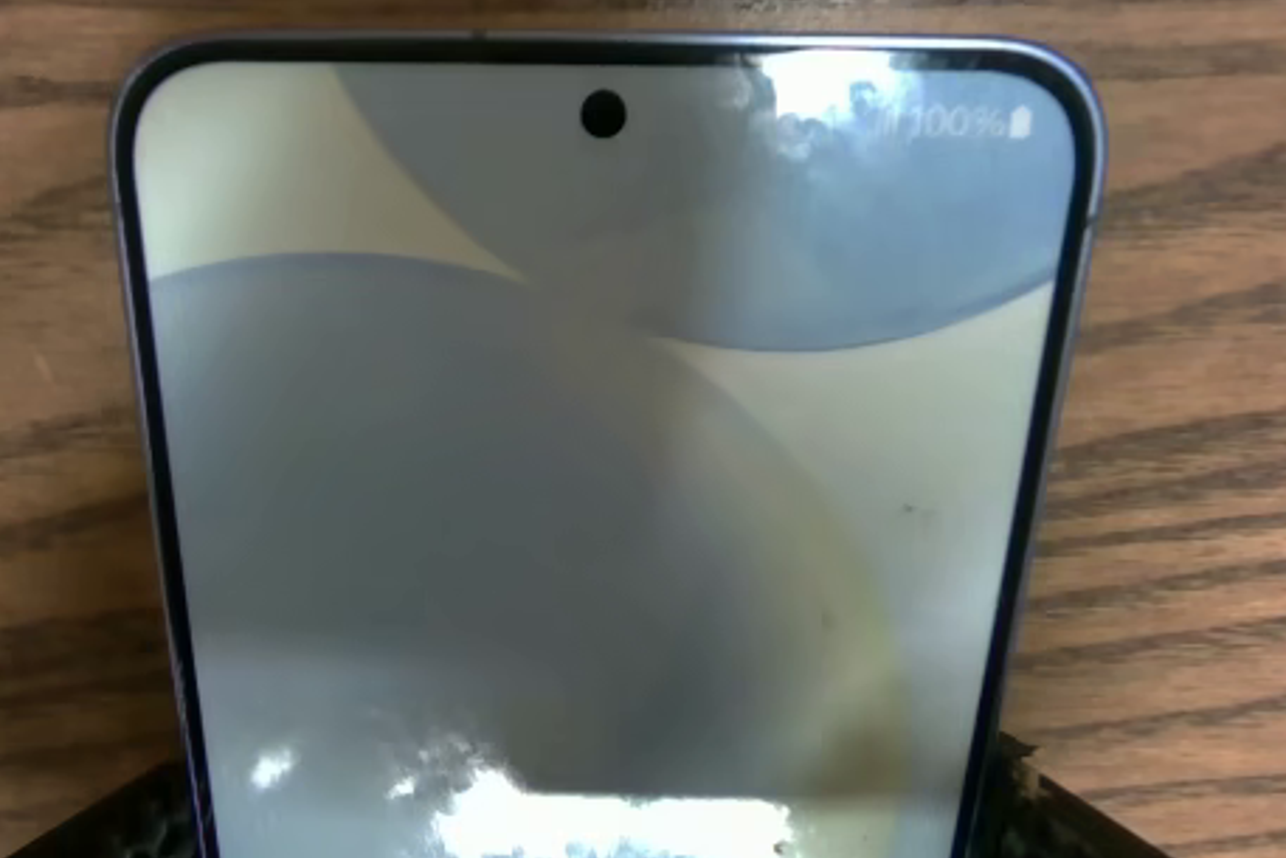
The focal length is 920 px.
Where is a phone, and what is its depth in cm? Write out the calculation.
Location: (603, 302)
Opposite edges: (156, 511), (1034, 511)
Size in pixels = 1034 - 156 = 878 px
Physical size ≈ 7.4 cm
Depth = focal length * physical size / size in pixels = 920 * 7.4 / 878 = 7.8 cm
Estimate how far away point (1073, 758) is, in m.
0.095
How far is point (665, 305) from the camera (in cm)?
7.2
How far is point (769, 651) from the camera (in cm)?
8.1
